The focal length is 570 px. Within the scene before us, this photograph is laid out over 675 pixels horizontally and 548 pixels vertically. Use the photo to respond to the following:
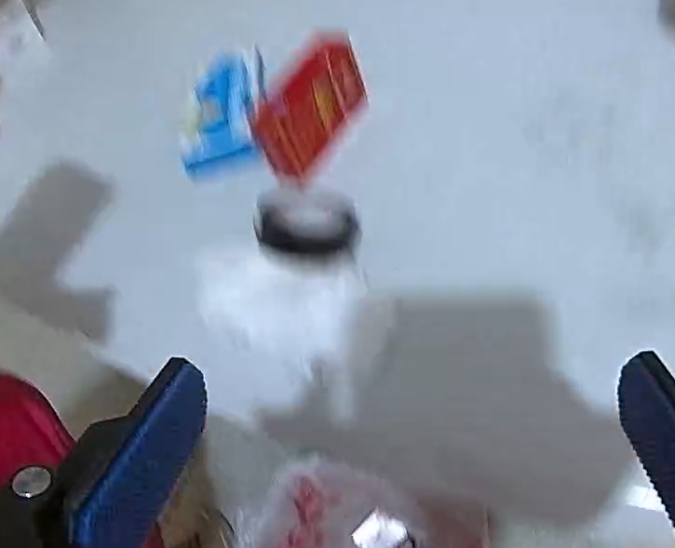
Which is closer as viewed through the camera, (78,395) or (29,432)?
(29,432)

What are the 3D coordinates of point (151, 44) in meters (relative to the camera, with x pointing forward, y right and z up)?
(0.534, -0.198, 0.228)

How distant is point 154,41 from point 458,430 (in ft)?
1.580

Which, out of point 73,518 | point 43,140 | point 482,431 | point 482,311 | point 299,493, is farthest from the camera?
point 299,493

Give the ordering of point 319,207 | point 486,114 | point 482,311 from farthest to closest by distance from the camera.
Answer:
point 486,114 → point 319,207 → point 482,311

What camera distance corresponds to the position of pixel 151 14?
0.573 metres

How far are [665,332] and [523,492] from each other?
4.14 inches

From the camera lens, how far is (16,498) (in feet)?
0.240

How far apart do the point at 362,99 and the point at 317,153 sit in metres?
0.057

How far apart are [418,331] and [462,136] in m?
0.136

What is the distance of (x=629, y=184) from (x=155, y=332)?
299 millimetres

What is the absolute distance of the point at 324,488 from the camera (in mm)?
617

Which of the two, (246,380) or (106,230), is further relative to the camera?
(106,230)

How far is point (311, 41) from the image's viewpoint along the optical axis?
454 millimetres

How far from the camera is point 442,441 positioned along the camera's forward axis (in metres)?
0.262

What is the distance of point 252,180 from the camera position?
385 millimetres

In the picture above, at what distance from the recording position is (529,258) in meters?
0.294

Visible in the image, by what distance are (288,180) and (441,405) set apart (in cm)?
17.9

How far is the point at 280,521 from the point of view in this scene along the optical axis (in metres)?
0.572

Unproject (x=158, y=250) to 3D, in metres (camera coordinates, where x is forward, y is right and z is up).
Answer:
(0.379, -0.123, 0.014)

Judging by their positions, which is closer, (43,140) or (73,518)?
(73,518)

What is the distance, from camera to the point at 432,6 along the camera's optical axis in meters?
0.435

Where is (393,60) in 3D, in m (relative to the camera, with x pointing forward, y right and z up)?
(0.409, 0.040, 0.160)
